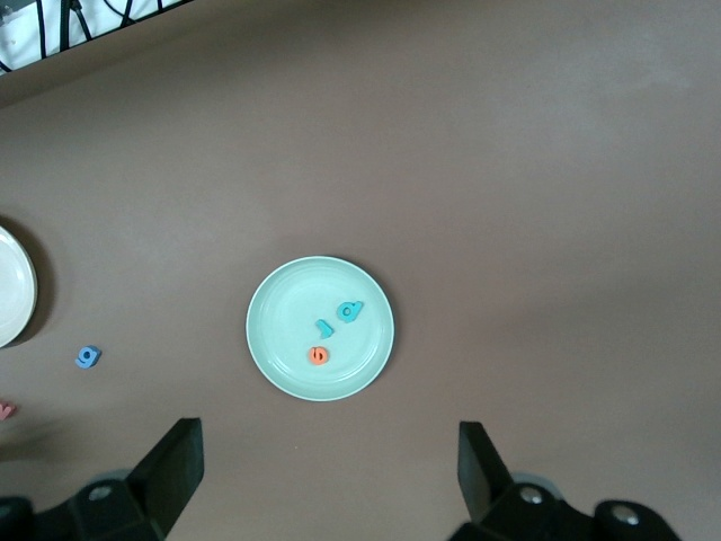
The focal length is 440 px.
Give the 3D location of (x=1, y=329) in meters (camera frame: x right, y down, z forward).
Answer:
(-0.519, 0.082, 0.620)

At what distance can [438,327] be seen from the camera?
59.9cm

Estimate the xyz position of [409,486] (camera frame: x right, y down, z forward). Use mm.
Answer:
(67, 311, 630)

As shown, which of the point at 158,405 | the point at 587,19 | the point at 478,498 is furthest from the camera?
the point at 158,405

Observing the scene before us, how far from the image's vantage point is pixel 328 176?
1.913 ft

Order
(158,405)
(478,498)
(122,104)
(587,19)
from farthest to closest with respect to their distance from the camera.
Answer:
(158,405) > (122,104) > (587,19) > (478,498)

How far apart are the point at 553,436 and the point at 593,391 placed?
84 mm

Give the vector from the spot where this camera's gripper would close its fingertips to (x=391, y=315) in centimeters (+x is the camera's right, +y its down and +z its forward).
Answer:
(4.8, -0.4, 41.3)

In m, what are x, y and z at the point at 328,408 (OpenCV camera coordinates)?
(-0.050, 0.194, 0.622)

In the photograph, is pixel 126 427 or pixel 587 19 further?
pixel 126 427

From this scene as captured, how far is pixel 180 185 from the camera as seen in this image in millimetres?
595

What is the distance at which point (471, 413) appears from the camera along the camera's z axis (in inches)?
24.06

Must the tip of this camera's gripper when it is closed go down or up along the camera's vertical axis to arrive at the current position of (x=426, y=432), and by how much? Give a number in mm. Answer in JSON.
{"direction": "down", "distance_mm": 167}

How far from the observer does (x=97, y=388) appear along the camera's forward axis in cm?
63.7

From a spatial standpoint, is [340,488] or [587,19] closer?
[587,19]

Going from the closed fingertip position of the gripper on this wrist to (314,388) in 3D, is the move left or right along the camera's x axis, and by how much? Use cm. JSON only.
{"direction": "left", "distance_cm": 5.6}

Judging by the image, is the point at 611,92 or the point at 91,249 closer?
the point at 611,92

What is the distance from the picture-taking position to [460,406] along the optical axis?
2.004 ft

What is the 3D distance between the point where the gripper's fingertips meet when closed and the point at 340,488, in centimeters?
53.8

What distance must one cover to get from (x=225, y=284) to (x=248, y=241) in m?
0.069

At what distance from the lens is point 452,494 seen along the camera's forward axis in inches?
24.70

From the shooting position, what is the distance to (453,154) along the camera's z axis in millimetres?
571

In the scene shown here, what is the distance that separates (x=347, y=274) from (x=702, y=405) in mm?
519

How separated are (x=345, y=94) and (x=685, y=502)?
2.411 feet

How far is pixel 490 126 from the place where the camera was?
1.853ft

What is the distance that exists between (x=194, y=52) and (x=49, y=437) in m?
0.601

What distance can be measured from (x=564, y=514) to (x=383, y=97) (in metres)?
0.546
